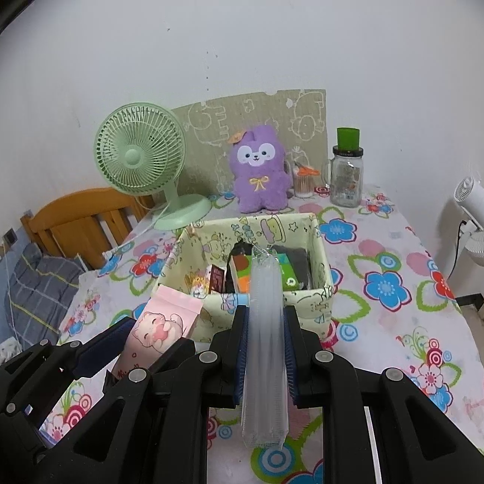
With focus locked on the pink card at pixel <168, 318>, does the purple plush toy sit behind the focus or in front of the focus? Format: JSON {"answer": "behind the focus"}
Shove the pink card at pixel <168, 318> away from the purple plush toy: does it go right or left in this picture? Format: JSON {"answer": "left"}
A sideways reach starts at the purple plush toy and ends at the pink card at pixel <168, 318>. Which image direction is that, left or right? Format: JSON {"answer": "left"}
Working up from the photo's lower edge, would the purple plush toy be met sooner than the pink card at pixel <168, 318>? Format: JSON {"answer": "no"}
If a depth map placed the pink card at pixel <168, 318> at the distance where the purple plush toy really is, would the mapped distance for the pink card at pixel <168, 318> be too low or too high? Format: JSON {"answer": "too high"}
